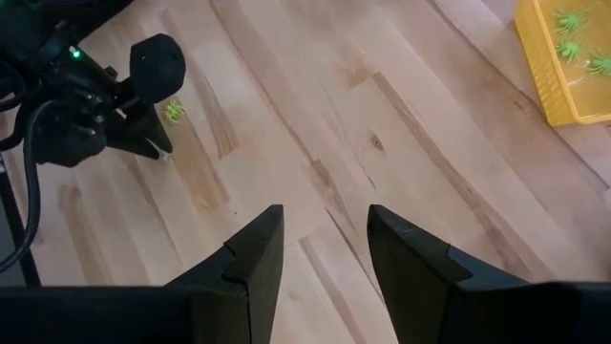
Find the depth of the spot at pixel (530,16). Tell me briefly.
Answer: That's 11.2 inches.
Can you tell how far the spot at pixel (87,66) is from the camera? Tell me briefly.
Answer: I'd say 10.9 inches.
depth from camera for the spot at pixel (132,162)
Tell me briefly.
Answer: Its depth is about 15.6 inches.
